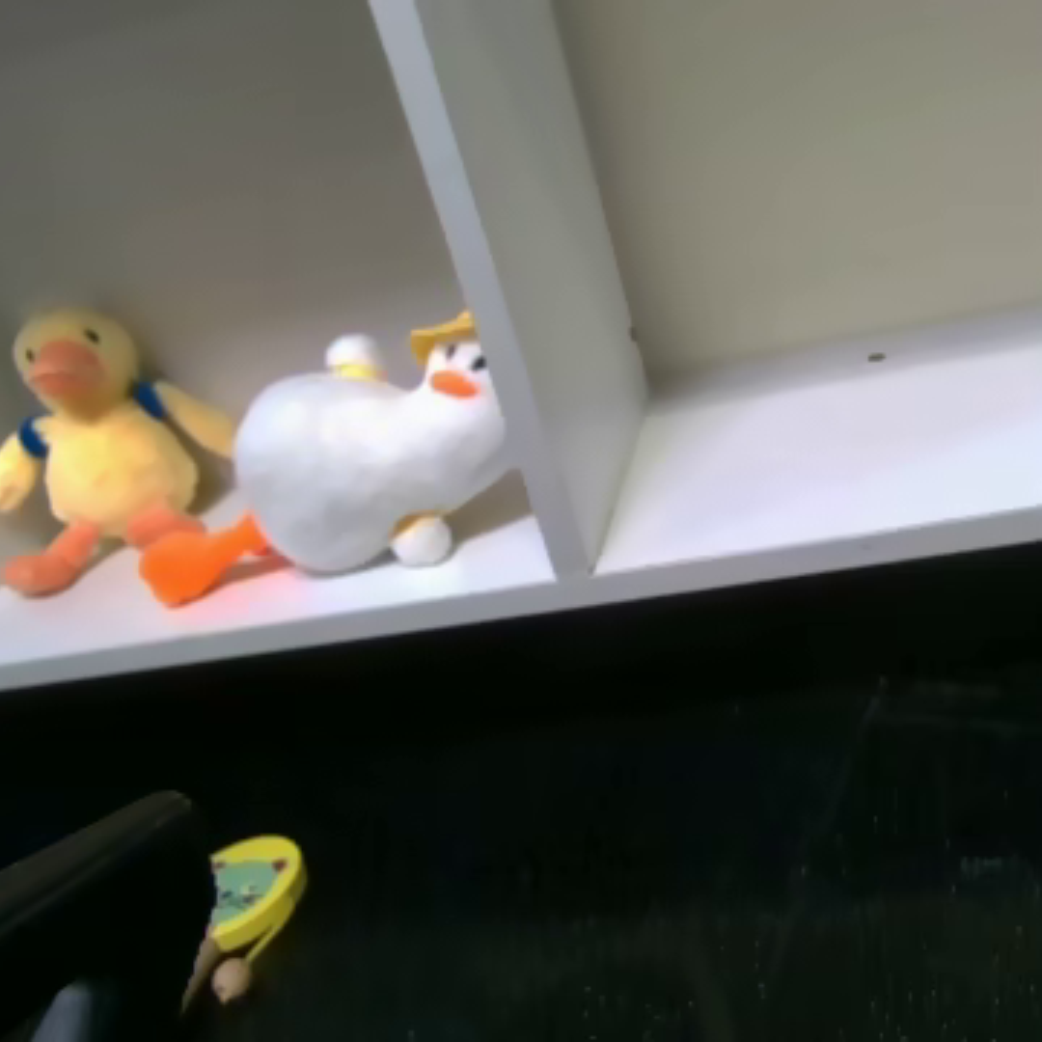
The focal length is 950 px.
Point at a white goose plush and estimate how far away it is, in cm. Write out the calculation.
Position in the image: (354, 464)
Endpoints: (298, 377), (337, 567)
Apparent size = sqrt((337 - 298)^2 + (567 - 377)^2) = 194 px
Physical size: about 7.3 cm
Distance from the camera = focal length * physical size / apparent size = 950 * 7.3 / 194 = 35.7 cm
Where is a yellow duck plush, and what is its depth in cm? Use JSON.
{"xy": [82, 435], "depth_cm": 43.6}
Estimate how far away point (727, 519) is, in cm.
33.7
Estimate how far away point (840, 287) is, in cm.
46.5
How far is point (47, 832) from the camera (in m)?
0.42
